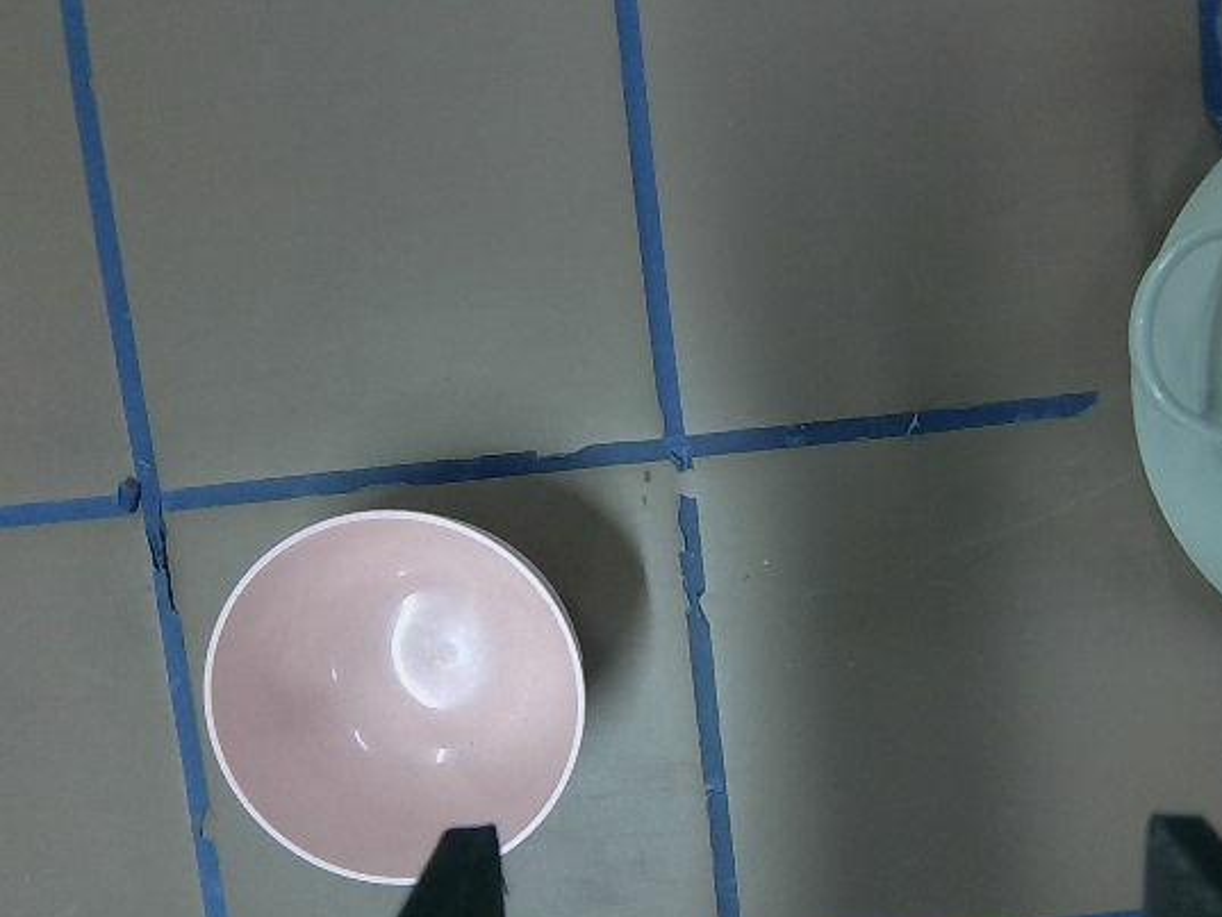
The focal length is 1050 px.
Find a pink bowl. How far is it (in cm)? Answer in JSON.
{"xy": [397, 695], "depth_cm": 47.0}
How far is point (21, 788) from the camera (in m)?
0.489
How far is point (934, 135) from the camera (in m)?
0.447
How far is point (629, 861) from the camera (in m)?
0.485
